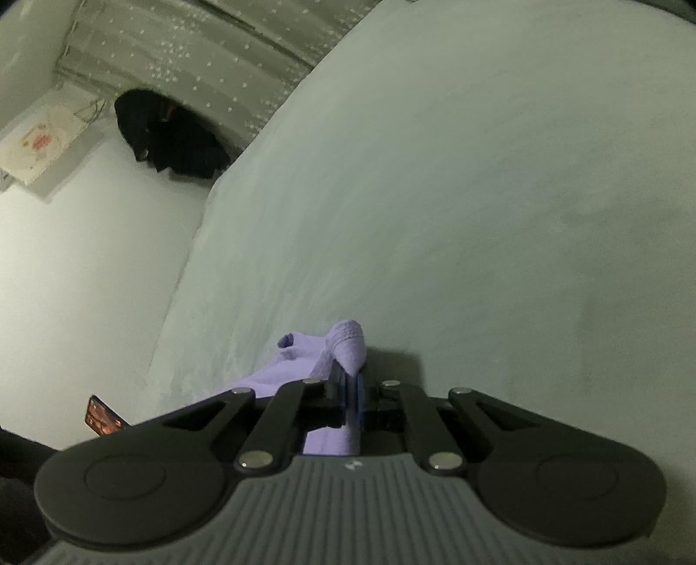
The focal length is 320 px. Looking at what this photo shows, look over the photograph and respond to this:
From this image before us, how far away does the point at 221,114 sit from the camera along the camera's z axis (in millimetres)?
2155

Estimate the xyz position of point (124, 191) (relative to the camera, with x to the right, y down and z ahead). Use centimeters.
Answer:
(-169.7, -72.3, 189.6)

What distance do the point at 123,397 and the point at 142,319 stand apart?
51.6 centimetres

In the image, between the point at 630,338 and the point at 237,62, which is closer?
the point at 630,338

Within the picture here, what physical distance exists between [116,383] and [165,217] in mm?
1248

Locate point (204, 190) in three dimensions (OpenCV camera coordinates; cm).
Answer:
(-122.5, -81.4, 239.7)

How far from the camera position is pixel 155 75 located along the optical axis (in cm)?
176.6

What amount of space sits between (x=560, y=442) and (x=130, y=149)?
2.962 m

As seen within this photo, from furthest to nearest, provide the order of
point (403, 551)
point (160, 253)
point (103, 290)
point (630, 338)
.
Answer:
1. point (160, 253)
2. point (103, 290)
3. point (630, 338)
4. point (403, 551)

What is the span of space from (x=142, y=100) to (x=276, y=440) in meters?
2.811

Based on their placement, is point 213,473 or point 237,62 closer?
point 213,473

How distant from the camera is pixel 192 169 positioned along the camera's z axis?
219.2 centimetres

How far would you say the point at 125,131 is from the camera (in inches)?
74.00

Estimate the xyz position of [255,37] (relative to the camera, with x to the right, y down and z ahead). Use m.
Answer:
(-0.681, -1.747, 1.679)

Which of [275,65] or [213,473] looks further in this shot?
[275,65]

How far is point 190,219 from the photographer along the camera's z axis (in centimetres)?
223.1

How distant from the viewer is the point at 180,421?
7.0 centimetres

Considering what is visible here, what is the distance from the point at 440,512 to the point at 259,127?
106.80 inches

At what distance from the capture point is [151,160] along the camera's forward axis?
204.9cm

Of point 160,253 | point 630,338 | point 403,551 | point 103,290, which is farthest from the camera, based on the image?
point 160,253

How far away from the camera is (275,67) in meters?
1.891

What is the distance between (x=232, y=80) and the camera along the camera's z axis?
193.7cm

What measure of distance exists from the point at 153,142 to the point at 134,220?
63.0 centimetres
